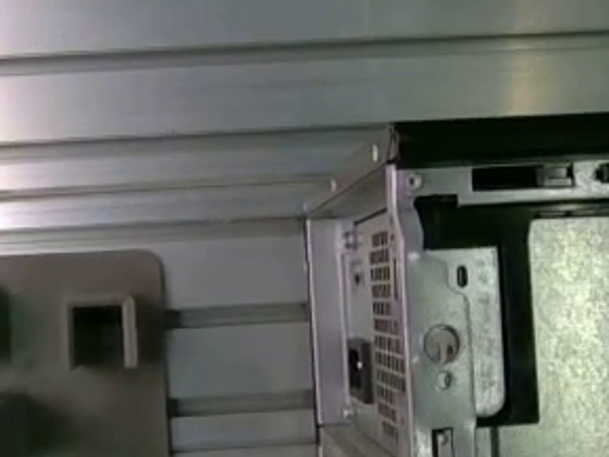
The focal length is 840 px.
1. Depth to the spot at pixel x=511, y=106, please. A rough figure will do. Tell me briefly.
About 0.40 m from the camera.
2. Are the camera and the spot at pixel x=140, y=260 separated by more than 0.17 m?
yes
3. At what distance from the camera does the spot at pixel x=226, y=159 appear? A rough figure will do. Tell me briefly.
0.38 m from the camera.
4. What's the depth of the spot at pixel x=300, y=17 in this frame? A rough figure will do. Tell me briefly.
0.39 m from the camera.
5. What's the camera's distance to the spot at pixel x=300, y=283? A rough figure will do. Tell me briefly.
Estimated at 0.38 m.
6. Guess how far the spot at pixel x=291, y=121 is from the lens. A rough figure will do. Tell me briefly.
Its depth is about 0.39 m.
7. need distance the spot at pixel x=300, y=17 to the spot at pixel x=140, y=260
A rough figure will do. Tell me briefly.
They're about 0.13 m apart.
